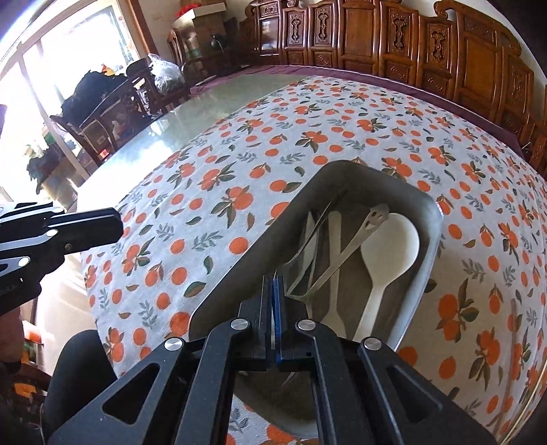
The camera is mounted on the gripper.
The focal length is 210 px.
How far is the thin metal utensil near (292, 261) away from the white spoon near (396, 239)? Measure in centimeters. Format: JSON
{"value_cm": 9.5}
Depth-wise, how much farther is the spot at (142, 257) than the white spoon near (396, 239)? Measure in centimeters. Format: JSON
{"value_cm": 7.9}
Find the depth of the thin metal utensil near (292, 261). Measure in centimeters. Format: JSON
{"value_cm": 17.4}
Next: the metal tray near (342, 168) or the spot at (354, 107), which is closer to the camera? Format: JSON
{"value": "metal tray near (342, 168)"}
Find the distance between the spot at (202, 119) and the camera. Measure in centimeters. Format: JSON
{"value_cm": 46.0}
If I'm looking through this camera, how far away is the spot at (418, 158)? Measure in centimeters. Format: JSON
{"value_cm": 24.9}
